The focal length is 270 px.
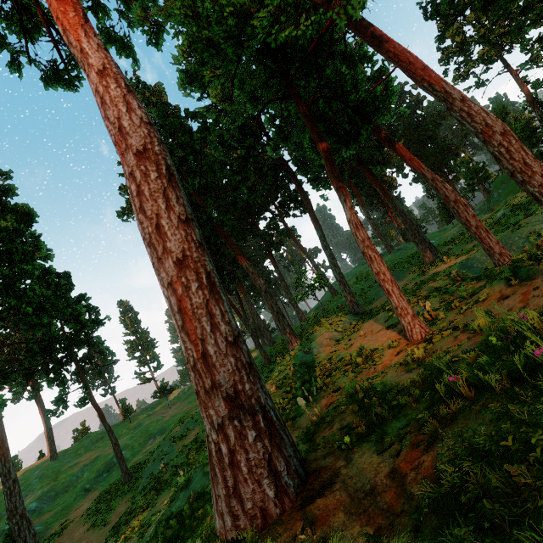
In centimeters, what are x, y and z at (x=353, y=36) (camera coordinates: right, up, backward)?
(365, 1047, -1212)

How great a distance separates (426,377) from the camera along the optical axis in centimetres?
471

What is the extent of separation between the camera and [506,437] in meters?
2.49

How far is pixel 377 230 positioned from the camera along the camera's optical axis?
46.0 meters

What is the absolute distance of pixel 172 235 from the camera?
5066 mm

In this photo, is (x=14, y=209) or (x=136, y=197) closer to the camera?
(x=136, y=197)

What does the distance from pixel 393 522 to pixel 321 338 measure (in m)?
14.3

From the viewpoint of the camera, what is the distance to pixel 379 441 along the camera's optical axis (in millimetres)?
4078

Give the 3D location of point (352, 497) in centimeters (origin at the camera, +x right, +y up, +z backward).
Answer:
(98, -272, -327)

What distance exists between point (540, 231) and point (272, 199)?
32375mm

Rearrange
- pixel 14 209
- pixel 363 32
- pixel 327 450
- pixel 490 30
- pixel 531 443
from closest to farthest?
1. pixel 531 443
2. pixel 327 450
3. pixel 363 32
4. pixel 14 209
5. pixel 490 30

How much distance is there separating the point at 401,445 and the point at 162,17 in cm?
1725

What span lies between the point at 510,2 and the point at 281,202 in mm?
28464

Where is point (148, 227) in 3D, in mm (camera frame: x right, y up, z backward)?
(-2357, 834, -5184)

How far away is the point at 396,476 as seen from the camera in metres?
3.14

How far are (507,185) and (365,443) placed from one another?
1597 inches

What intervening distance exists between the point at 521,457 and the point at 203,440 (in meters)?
24.6

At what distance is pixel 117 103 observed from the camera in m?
5.79

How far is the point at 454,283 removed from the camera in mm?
14367

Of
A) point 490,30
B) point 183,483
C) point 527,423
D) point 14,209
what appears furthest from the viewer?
point 490,30

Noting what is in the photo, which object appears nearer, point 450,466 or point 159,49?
point 450,466

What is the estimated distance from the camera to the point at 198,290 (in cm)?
477

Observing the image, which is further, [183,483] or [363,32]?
[183,483]
